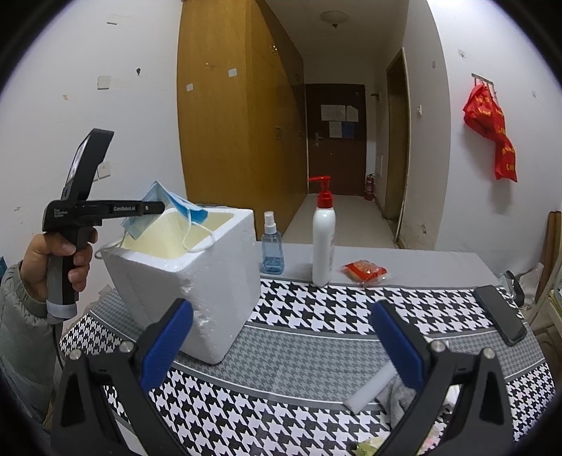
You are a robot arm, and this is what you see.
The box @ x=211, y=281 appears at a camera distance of 8.9 inches.
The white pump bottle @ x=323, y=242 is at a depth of 14.1 inches.
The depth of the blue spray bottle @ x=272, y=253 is 17.1 inches.
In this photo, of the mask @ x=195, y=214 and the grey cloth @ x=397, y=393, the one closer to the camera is the grey cloth.
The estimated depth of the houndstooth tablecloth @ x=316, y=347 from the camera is 10.8 inches.
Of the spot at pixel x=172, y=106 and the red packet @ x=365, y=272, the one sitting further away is the spot at pixel x=172, y=106.
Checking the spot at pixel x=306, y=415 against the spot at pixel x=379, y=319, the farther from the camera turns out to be the spot at pixel x=306, y=415.
